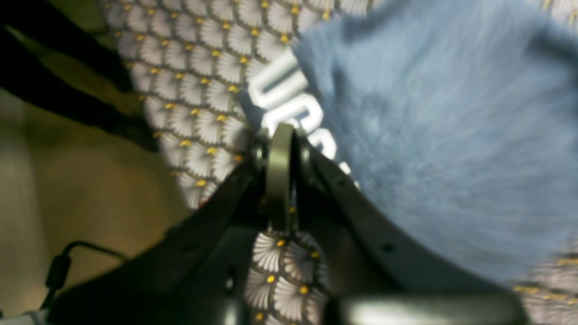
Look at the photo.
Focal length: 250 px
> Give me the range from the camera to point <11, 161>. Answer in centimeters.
108.5 cm
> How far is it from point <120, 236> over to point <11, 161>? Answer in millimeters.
626 mm
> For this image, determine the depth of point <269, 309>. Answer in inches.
7.2 in
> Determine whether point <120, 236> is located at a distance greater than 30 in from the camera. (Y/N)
Y
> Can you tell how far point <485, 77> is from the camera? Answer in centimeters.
18.3 cm
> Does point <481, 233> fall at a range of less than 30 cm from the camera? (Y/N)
Y
